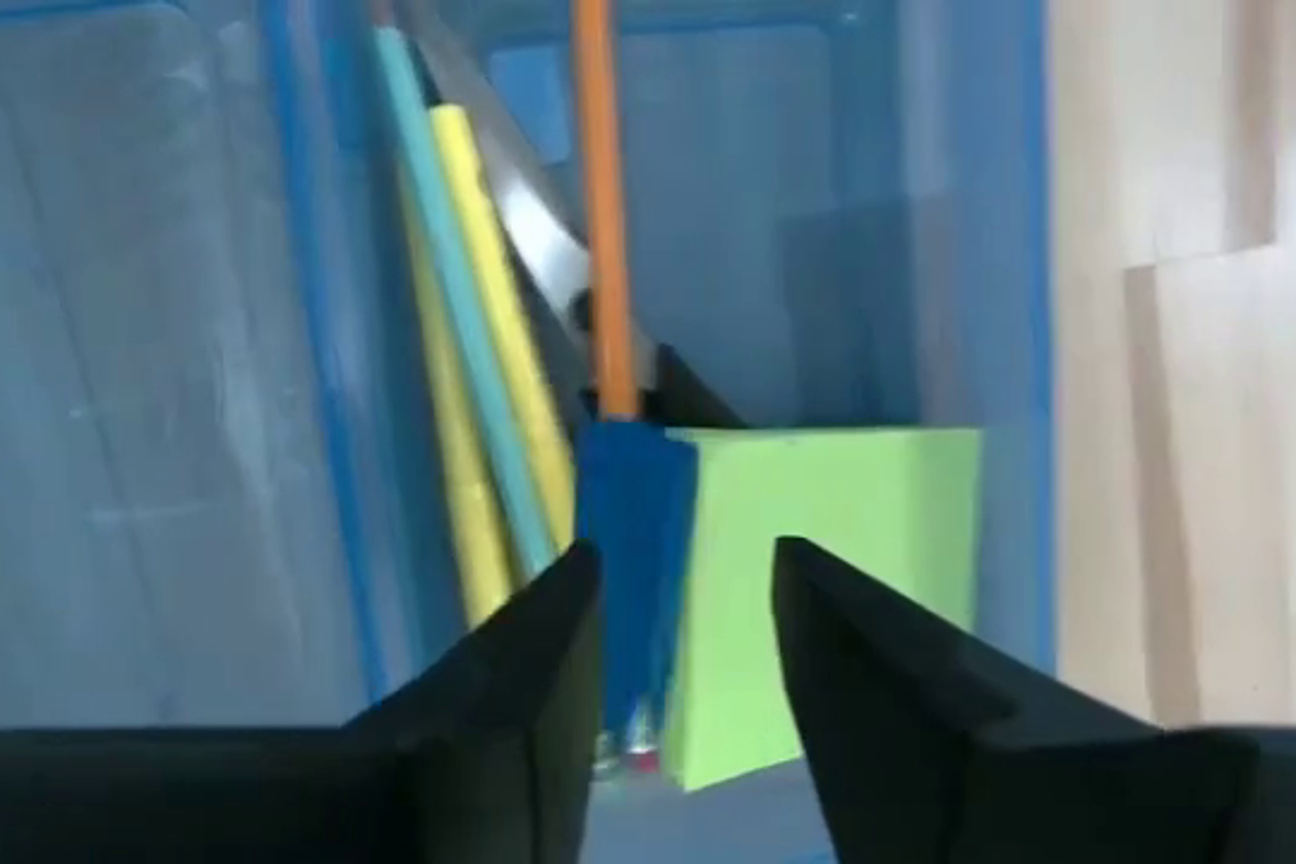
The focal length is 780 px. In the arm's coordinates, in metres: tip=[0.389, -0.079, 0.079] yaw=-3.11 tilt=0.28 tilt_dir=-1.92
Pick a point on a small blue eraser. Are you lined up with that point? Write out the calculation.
Small blue eraser: at (632, 553)
Going straight down, the gripper lands at: (638, 509)
Gap right in the picture ≈ -0.001 m
Gap up in the picture ≈ -0.009 m
Picture right, in the arm's axes = (cos(yaw), sin(yaw)) = (cos(-3.11), sin(-3.11)) = (-1.000, -0.032)
Picture up, in the arm's axes = (-sin(yaw), cos(yaw)) = (0.032, -1.000)
Move = gap right · picture right + gap up · picture up = -0.001 · (-1.000, -0.032) + (-0.009) · (0.032, -1.000) = (0.001, 0.009) m
New position = tip + move = (0.389, -0.079) + (0.001, 0.009) = (0.390, -0.070) m
Distance to move = √(0.001² + 0.009²) = 0.009 m
Lined up (within 0.02 m)? 0.009 < 0.02, so yes
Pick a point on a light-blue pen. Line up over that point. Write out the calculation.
Light-blue pen: at (471, 310)
Going straight down, the gripper lands at: (638, 509)
Gap right in the picture ≈ -0.035 m
Gap up in the picture ≈ 0.041 m
Picture right, in the arm's axes = (cos(yaw), sin(yaw)) = (cos(-3.11), sin(-3.11)) = (-1.000, -0.032)
Picture up, in the arm's axes = (-sin(yaw), cos(yaw)) = (0.032, -1.000)
Move = gap right · picture right + gap up · picture up = -0.035 · (-1.000, -0.032) + 0.041 · (0.032, -1.000) = (0.036, -0.040) m
New position = tip + move = (0.389, -0.079) + (0.036, -0.040) = (0.425, -0.119) m
Distance to move = √(0.036² + (-0.040)²) = 0.054 m
Already lined up (within 0.02 m)? 0.054 ≥ 0.02, so no
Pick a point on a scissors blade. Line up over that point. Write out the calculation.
Scissors blade: at (524, 205)
Going straight down, the gripper lands at: (638, 509)
Gap right in the picture ≈ -0.023 m
Gap up in the picture ≈ 0.066 m
Picture right, in the arm's axes = (cos(yaw), sin(yaw)) = (cos(-3.11), sin(-3.11)) = (-1.000, -0.032)
Picture up, in the arm's axes = (-sin(yaw), cos(yaw)) = (0.032, -1.000)
Move = gap right · picture right + gap up · picture up = -0.023 · (-1.000, -0.032) + 0.066 · (0.032, -1.000) = (0.025, -0.065) m
New position = tip + move = (0.389, -0.079) + (0.025, -0.065) = (0.414, -0.144) m
Distance to move = √(0.025² + (-0.065)²) = 0.070 m
Already lined up (within 0.02 m)? 0.070 ≥ 0.02, so no
